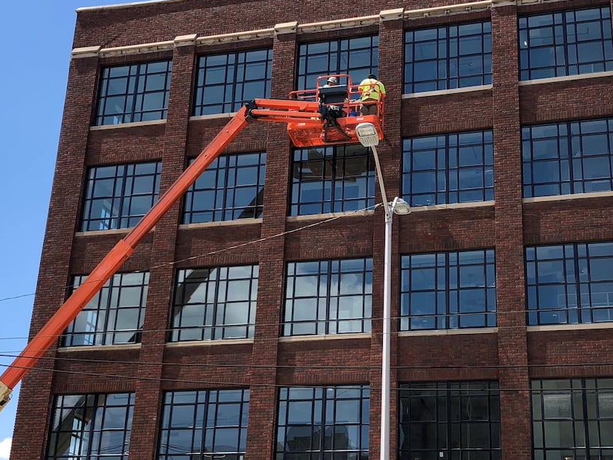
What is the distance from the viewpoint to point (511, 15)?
1163 inches

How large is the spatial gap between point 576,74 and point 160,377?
15621mm

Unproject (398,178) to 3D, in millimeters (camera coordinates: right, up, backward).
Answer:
(2794, 1561, -28612)

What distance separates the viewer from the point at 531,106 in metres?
28.4

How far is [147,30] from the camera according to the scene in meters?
33.8

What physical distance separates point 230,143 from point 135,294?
5.74 m

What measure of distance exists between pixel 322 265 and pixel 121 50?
11.4m

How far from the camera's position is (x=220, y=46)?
32.8 m

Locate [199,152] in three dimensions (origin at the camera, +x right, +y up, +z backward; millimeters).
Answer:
(-3525, 2543, -31369)

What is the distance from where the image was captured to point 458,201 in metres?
28.0

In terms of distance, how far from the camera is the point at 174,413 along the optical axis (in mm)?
28112

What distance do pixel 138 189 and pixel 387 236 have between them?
12.2 meters

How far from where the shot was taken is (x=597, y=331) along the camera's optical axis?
988 inches

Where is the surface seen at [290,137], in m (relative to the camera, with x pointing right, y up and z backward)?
(-0.48, 2.86, -29.46)

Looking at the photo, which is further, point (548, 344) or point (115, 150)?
point (115, 150)

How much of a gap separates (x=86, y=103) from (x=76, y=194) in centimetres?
350

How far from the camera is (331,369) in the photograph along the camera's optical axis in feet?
88.2

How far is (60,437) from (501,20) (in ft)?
61.6

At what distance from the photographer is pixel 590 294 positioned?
25.7m

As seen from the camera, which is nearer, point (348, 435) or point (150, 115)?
point (348, 435)

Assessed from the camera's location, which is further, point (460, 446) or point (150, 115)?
point (150, 115)
